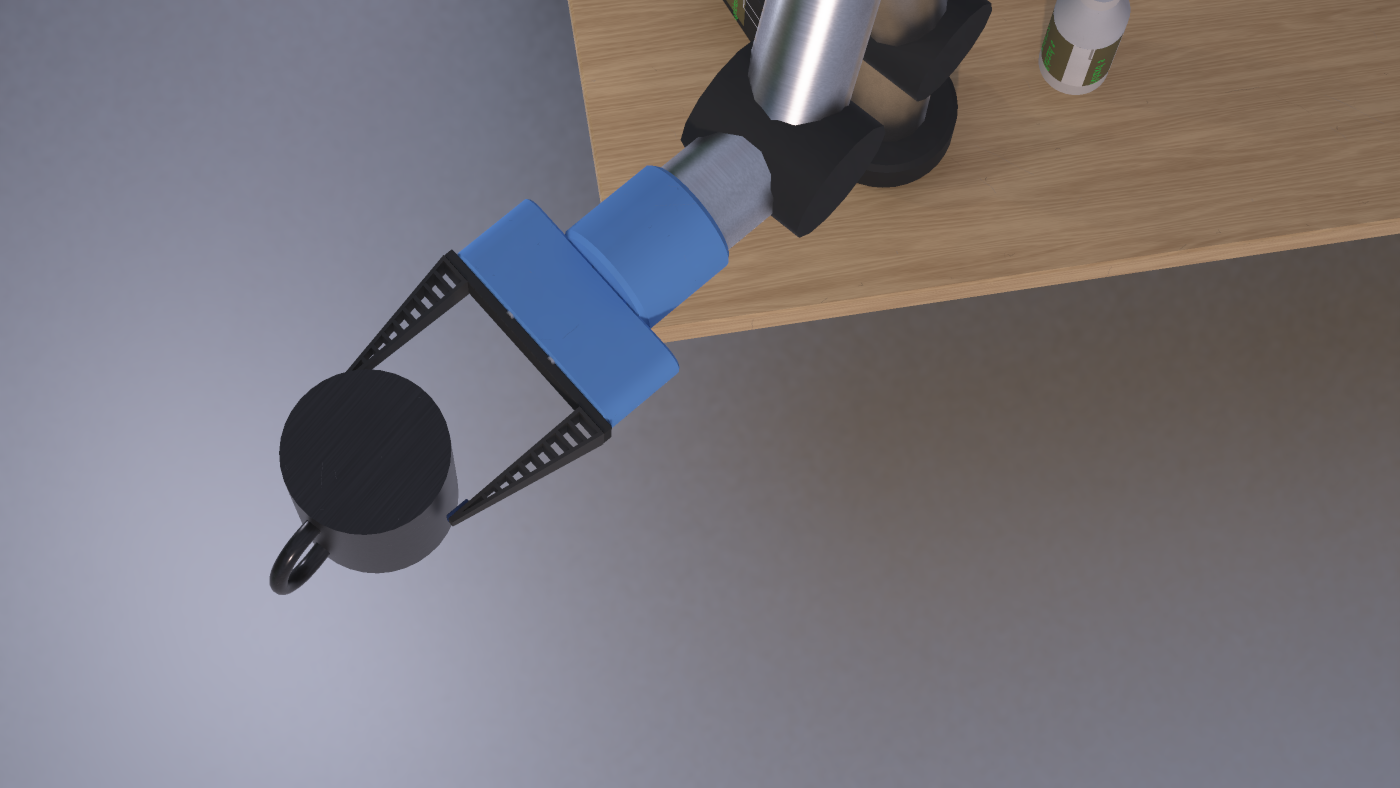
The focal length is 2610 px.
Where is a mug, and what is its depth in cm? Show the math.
Pixel: (365, 476)
Edges: (283, 478), (458, 492)
Apparent size = √((458 - 283)² + (492 - 478)²) = 176 px
Physical size ≈ 9.6 cm
Depth = focal length × physical size / apparent size = 2610 × 9.6 / 176 = 142.4 cm
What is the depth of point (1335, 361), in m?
2.557
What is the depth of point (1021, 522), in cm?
250.2
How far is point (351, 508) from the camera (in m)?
1.347
